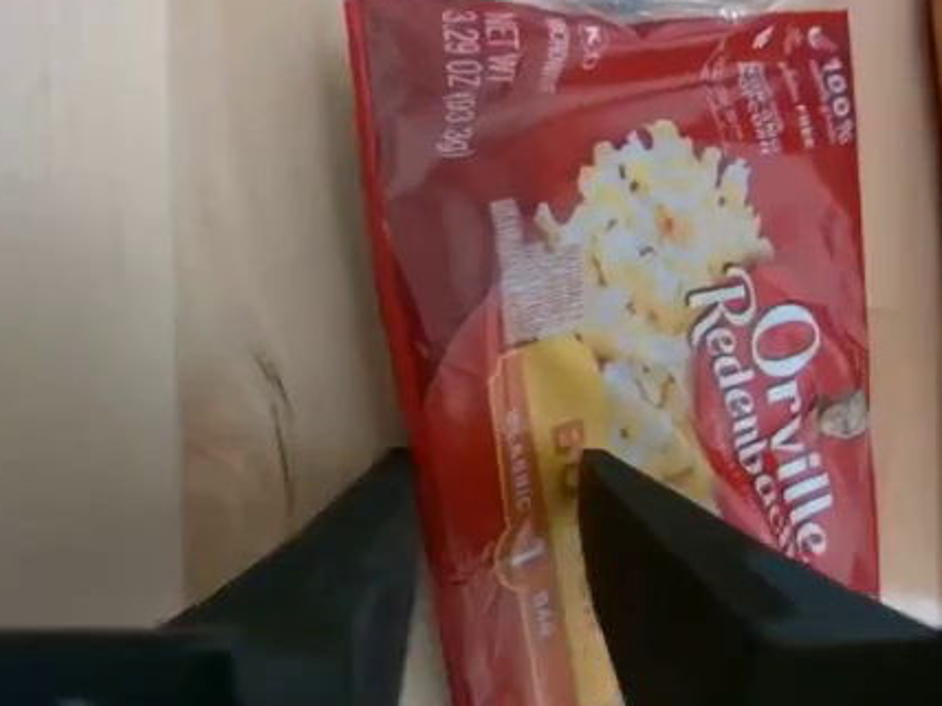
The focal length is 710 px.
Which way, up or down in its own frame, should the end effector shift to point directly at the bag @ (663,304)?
up

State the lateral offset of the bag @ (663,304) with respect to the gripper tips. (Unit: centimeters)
right by 2.4

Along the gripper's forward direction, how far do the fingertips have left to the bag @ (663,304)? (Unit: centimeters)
0.9

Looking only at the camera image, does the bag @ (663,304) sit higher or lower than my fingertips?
higher

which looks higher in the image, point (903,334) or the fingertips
point (903,334)

